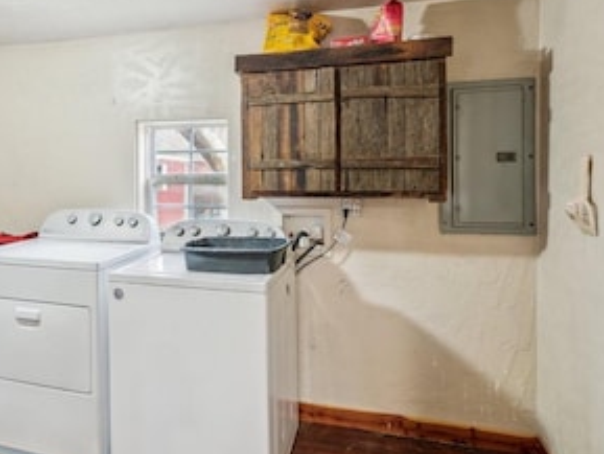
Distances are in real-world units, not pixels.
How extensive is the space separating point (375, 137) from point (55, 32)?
6.49 ft

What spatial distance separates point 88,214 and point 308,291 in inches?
53.9

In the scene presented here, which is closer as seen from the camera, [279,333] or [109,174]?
[279,333]

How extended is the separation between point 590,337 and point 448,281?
0.70 meters

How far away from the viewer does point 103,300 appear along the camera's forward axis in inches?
85.4

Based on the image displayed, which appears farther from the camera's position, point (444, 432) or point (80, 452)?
point (444, 432)

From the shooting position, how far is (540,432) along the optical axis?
270cm

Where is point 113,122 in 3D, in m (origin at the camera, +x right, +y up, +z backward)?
(-1.19, 0.66, -2.84)

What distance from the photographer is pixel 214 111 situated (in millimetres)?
2754

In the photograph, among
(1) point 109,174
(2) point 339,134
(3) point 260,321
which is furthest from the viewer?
(1) point 109,174

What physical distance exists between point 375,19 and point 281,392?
74.8 inches

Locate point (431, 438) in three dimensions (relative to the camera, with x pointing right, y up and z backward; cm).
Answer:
(61, -106, -280)

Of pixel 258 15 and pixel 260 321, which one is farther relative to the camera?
pixel 258 15

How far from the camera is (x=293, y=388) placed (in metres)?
2.66

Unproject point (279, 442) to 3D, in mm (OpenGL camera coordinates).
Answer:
(-135, -921, -2250)

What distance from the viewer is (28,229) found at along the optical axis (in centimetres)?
300

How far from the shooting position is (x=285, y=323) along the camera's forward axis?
2.41 meters

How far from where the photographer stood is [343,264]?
2.77 meters

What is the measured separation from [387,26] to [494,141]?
30.2 inches

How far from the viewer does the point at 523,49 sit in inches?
99.5

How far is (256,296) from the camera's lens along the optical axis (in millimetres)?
1982

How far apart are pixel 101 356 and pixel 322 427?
4.24 ft

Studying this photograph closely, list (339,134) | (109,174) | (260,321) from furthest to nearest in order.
(109,174)
(339,134)
(260,321)
